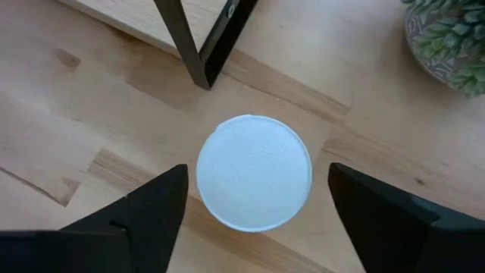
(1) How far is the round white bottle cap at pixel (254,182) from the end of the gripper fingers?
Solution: 14 millimeters
